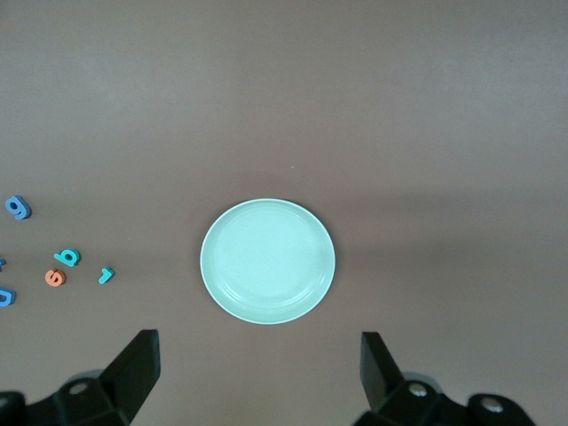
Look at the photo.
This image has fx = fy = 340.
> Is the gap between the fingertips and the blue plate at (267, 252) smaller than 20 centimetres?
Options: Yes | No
No
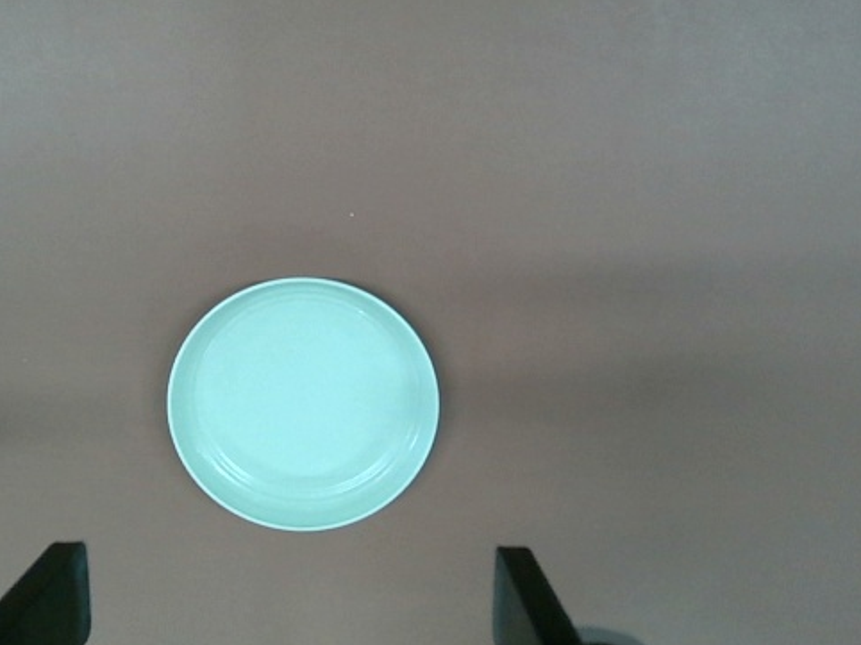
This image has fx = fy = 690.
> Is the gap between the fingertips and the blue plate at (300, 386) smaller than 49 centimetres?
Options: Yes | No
Yes
